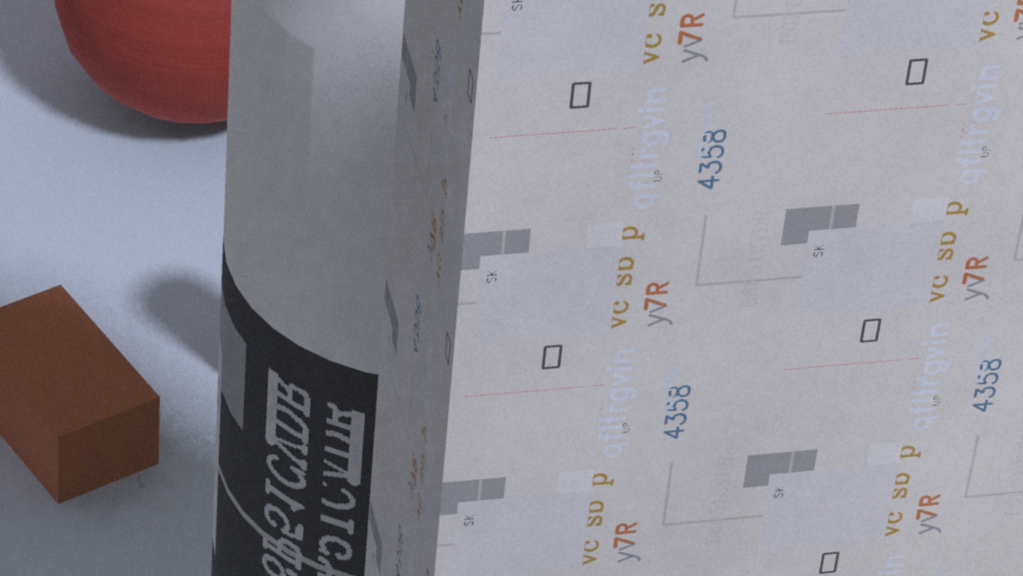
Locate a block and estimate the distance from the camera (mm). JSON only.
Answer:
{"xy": [71, 398], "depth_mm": 992}

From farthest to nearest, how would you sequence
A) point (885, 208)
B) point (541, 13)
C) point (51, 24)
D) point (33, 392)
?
point (51, 24)
point (33, 392)
point (885, 208)
point (541, 13)

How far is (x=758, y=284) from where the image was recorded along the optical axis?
2.209ft

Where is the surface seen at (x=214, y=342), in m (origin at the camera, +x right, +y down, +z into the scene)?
(-0.079, 0.014, 1.047)

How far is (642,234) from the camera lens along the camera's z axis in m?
0.660

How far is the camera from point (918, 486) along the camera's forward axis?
2.344 ft

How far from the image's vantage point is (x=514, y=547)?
0.703 metres

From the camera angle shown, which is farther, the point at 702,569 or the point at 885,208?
the point at 702,569

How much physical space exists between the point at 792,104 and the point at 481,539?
0.105 metres

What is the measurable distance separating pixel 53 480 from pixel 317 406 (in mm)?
188

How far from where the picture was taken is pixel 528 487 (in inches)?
27.33

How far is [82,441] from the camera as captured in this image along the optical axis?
3.239 feet

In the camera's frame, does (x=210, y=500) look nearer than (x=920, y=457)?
No

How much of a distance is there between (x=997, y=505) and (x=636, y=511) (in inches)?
2.73

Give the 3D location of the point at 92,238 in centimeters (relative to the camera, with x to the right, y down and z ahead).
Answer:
(-11.4, -1.3, 107.5)

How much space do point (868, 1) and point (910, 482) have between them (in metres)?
0.113

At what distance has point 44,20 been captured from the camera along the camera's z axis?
114.7cm

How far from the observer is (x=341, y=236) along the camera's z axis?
79.1 cm
